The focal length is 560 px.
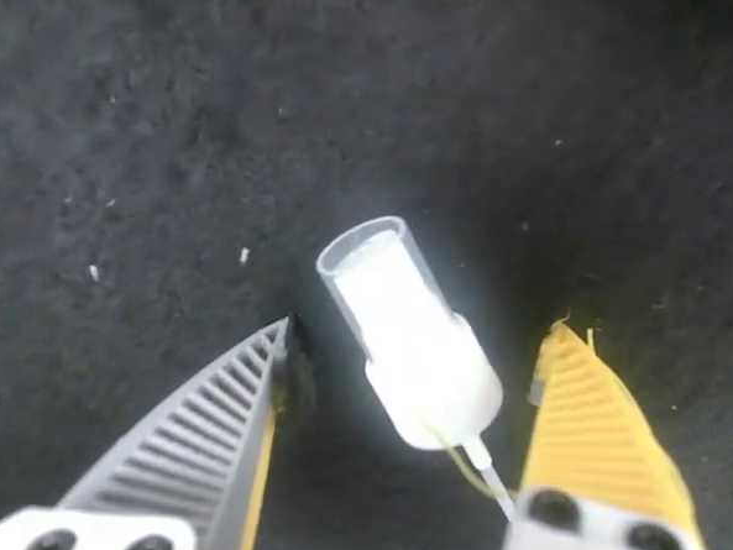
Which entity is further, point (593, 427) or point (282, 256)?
point (282, 256)

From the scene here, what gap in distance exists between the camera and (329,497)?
14.7 cm

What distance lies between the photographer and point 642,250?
0.405 ft

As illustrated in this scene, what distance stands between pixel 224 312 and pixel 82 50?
0.184ft

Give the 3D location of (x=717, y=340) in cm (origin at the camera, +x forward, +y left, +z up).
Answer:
(13.6, -8.4, -1.6)

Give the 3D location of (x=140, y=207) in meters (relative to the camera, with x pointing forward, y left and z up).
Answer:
(0.109, 0.044, 0.013)

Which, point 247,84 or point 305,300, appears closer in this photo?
point 247,84

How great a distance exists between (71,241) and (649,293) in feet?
0.41

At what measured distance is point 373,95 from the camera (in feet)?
0.34

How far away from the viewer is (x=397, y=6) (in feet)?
0.32

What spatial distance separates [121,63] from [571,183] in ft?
0.29

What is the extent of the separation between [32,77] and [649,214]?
123mm

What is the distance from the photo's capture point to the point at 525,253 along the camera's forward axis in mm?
121

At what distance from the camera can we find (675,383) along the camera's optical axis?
14.1 centimetres

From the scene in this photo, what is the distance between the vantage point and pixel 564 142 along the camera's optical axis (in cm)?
11.1

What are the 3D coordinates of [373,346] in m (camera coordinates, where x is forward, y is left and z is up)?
(0.108, -0.001, -0.014)

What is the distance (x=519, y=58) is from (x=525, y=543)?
0.08 meters

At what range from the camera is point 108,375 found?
12.5 centimetres

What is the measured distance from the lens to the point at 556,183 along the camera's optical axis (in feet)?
0.38

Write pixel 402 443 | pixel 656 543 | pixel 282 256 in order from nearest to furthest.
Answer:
1. pixel 656 543
2. pixel 282 256
3. pixel 402 443

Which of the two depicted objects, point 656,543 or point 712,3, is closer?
point 656,543

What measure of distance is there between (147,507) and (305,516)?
0.08 meters

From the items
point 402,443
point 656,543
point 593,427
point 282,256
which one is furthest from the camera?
point 402,443
